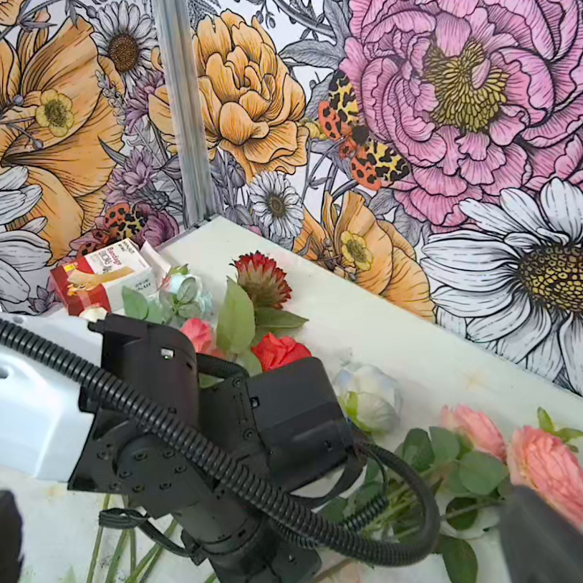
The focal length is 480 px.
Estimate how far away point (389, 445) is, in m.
0.52
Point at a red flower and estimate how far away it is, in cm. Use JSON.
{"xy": [263, 283], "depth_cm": 65.5}
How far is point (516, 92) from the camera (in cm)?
48.5
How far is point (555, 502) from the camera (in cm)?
38.9
